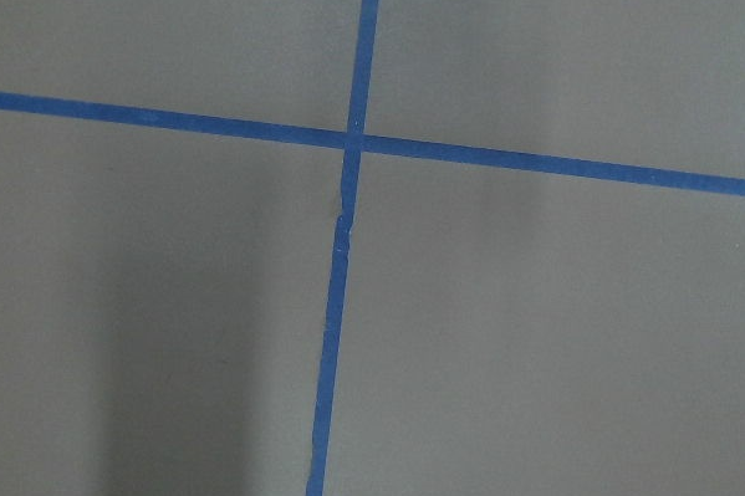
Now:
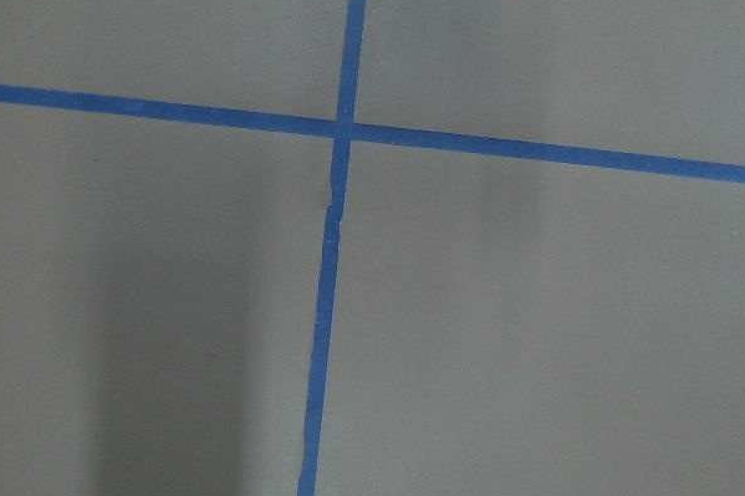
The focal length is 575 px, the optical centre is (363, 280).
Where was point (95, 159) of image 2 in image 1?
[110, 168]
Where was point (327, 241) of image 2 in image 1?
[337, 250]
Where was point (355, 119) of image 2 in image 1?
[365, 131]
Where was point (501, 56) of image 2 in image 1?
[508, 71]
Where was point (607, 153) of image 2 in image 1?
[611, 166]
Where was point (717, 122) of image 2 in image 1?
[718, 136]
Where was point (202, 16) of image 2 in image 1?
[217, 30]
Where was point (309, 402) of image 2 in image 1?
[317, 407]
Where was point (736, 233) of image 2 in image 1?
[738, 245]
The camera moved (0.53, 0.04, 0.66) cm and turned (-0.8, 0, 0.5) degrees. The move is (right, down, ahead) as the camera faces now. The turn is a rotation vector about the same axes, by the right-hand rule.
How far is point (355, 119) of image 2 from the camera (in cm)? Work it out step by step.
Same point in image 1: (365, 131)
Lens distortion: small
Corrected for the turn = (365, 131) rotated by (0.8, 0, -0.5) degrees = (364, 122)
Parallax in x = 364 - 355 = 9 px, too small to triangulate
Depth ≈ 33.5 cm
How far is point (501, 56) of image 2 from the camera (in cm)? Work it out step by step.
Same point in image 1: (508, 71)
Lens distortion: small
Corrected for the turn = (508, 71) rotated by (0.8, 0, -0.5) degrees = (507, 61)
Parallax in x = 507 - 501 = 6 px, too small to triangulate
Depth ≈ 33.7 cm
